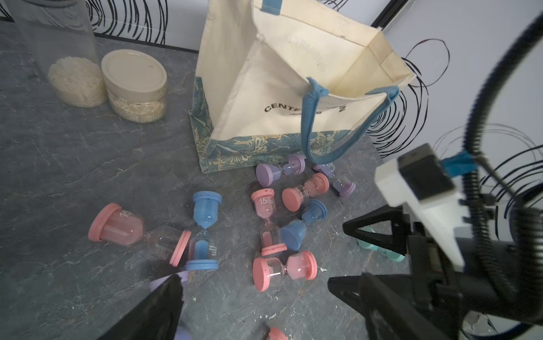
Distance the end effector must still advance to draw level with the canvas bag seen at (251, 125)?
~21.0 centimeters.
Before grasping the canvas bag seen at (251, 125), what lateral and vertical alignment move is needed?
Left: 2.6 centimeters; up: 1.9 centimeters.
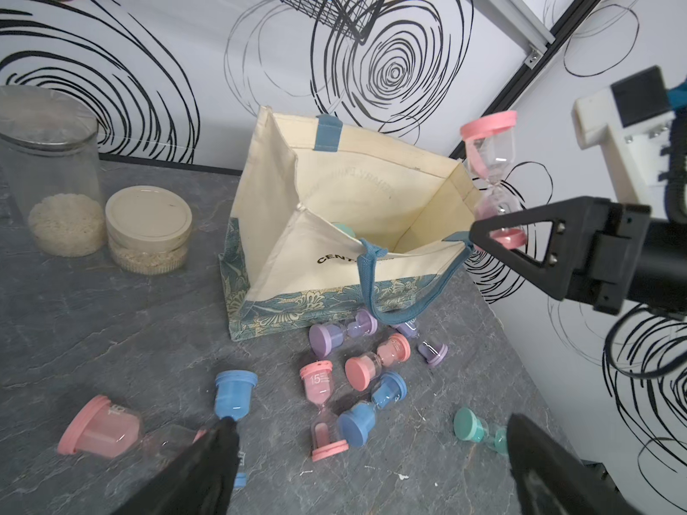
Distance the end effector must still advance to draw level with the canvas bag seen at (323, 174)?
~31.7 centimeters.
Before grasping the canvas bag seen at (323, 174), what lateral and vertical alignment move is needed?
Left: 6.1 centimeters; up: 1.2 centimeters.
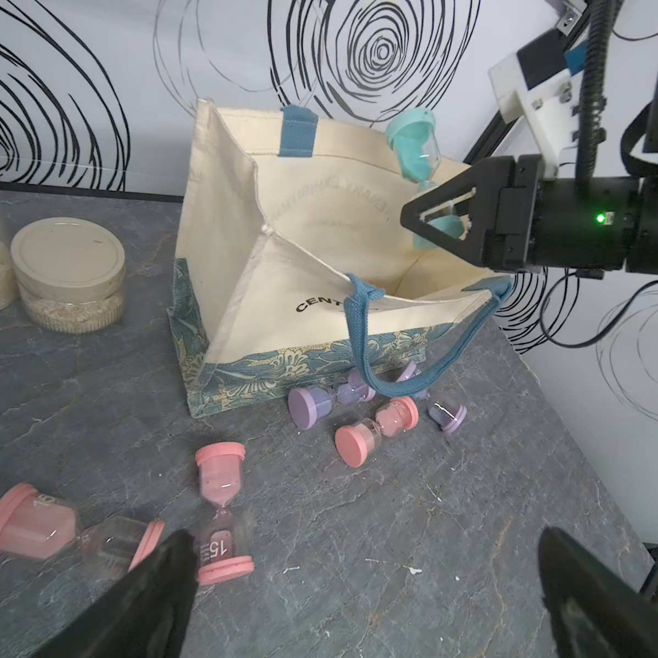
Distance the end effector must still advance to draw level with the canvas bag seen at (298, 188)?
~32.5 centimeters.
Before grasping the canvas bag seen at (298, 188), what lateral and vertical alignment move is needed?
Left: 6.7 centimeters; up: 4.2 centimeters.
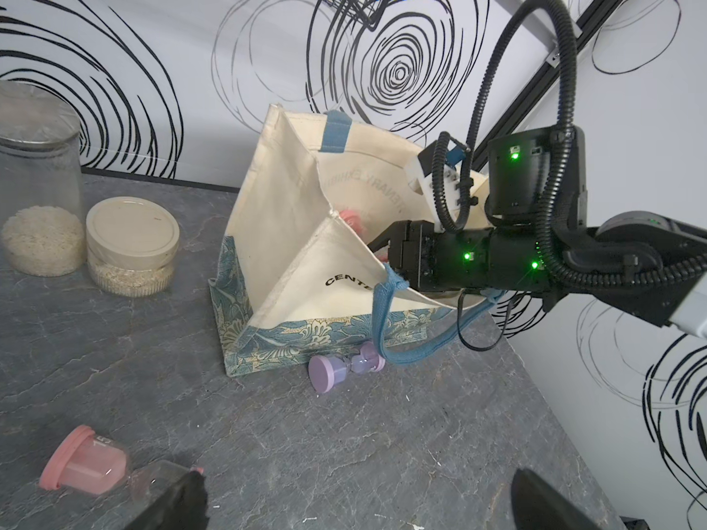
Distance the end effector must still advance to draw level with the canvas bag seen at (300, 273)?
~19.4 centimeters.
